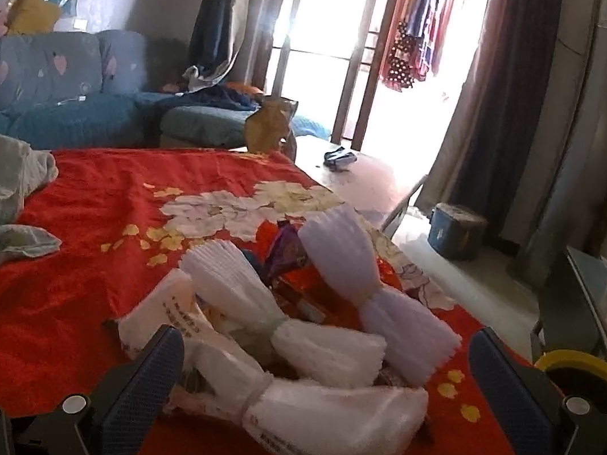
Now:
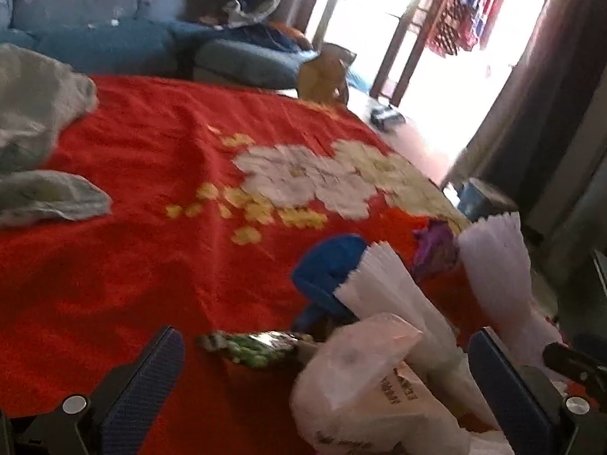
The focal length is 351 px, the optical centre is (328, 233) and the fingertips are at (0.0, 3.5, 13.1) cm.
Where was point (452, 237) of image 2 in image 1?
[297, 233]
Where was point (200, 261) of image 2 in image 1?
[115, 276]
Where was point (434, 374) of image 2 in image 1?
[265, 337]
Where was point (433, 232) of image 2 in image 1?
[281, 231]
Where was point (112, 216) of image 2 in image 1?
[60, 252]
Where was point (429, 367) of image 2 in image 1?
[256, 329]
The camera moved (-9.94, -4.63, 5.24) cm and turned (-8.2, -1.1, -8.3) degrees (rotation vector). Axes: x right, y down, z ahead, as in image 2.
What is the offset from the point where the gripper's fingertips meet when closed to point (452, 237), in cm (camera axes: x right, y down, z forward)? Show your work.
Same point in image 1: (297, 233)
Lens distortion: small
With the camera's turn undone = (297, 233) rotated by (8.2, 1.1, 8.3) degrees = (307, 179)
Parallax in x = 307 − 452 = -145 px
Pixels from centre = 307 − 328 = -21 px
Depth = (focal length × move right − pixels from centre × move ahead) / parallax = (351 × (-9.94) − (-21) × 5.24) / (-145) = (-3488.94 − (-110.04)) / (-145) = -3378.9 / (-145) = 23.3 cm
Right of the camera ≈ 8.6 cm
Down from the camera ≈ 0.3 cm
Offset = (right, down, depth) − fingertips = (8.6, 0.3, 23.3) − (0.0, 3.5, 13.1) = (8.6, -3.2, 10.2) cm
Is that point where the fingertips would close? no
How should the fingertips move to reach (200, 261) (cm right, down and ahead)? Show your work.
Same point in image 1: (115, 276)
Lens distortion: too large to triangulate
Depth ≈ 21.9 cm
Right of the camera ≈ -8.4 cm
Down from the camera ≈ 1.8 cm
Offset = (right, down, depth) − fingertips = (-8.4, 1.8, 21.9) − (0.0, 3.5, 13.1) = (-8.4, -1.7, 8.8) cm
Is that point where the fingertips would close? no
